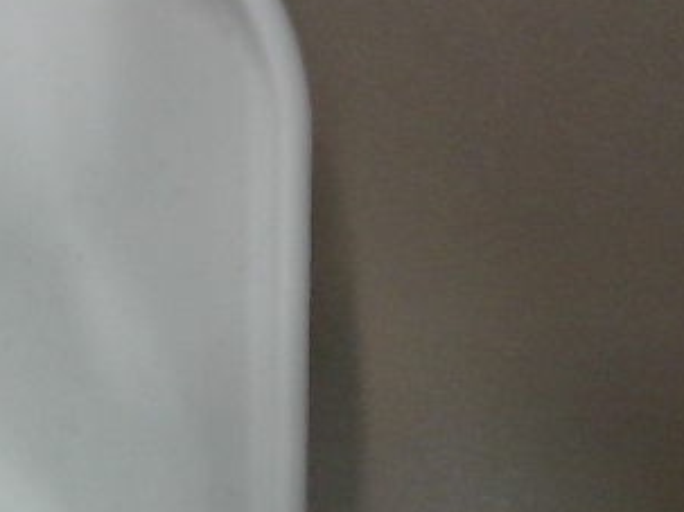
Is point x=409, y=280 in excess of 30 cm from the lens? No.
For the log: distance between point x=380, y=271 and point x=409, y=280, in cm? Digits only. 0.6
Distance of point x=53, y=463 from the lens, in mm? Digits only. 208
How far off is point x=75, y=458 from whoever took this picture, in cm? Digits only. 20.8
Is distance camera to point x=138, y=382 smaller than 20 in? Yes.
